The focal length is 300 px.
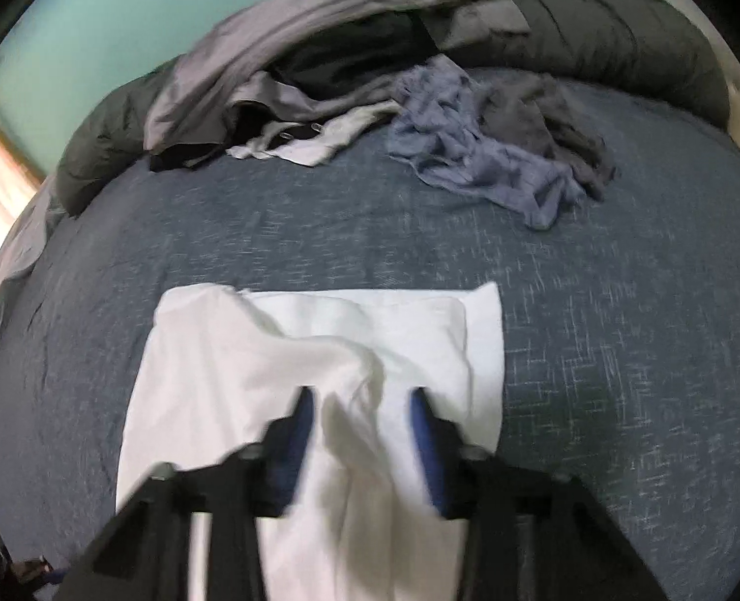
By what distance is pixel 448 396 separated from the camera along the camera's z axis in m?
0.135

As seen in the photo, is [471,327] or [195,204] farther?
[195,204]

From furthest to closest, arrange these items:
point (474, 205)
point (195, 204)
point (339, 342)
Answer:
1. point (195, 204)
2. point (474, 205)
3. point (339, 342)

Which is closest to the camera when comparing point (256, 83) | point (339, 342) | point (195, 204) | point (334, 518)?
point (334, 518)

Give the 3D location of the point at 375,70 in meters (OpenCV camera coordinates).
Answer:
(0.010, -0.287, 0.292)

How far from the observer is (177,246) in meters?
0.278

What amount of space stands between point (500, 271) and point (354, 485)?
0.148m

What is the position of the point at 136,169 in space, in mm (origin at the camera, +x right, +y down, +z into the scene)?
(-551, -324, 506)

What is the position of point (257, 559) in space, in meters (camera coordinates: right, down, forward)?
(-0.022, 0.050, 0.039)

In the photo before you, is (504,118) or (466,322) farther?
(504,118)

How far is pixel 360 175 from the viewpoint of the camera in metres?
0.263

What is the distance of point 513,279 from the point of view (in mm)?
172

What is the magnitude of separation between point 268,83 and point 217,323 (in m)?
0.285

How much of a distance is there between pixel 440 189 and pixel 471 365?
0.148m

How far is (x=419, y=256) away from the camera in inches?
7.80

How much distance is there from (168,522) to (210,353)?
137mm

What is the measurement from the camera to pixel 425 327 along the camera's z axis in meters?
0.161

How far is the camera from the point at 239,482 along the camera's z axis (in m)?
0.060

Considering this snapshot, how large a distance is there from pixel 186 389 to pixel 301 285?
4.25 inches

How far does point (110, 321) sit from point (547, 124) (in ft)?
1.544

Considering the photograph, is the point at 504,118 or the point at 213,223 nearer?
the point at 504,118

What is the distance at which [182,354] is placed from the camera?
174 millimetres

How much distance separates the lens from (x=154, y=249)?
290 millimetres
